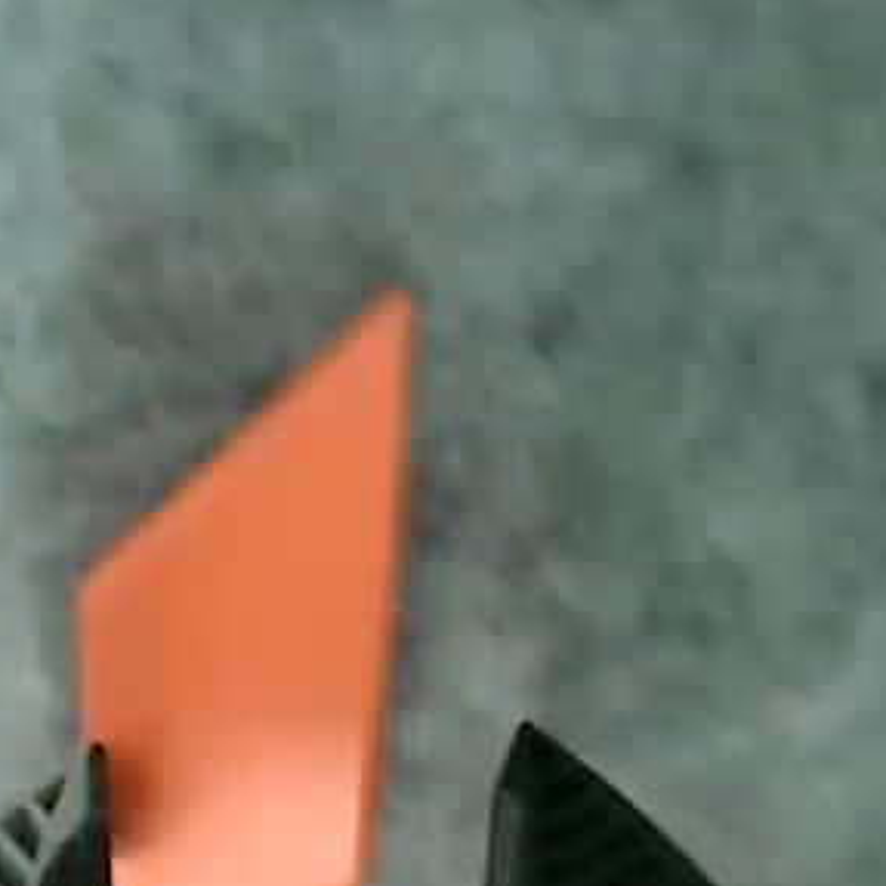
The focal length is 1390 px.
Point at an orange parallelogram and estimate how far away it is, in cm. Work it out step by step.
Pixel: (245, 727)
Opposite edges: (81, 662), (386, 680)
Apparent span = √((386 − 81)² + (680 − 662)²) = 306 px
Real span ≈ 2.5 cm
Depth = focal length × real span / apparent span = 1390 × 2.5 / 306 = 11.4 cm
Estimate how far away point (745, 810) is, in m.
0.13
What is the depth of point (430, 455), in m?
0.11
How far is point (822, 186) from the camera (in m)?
0.10
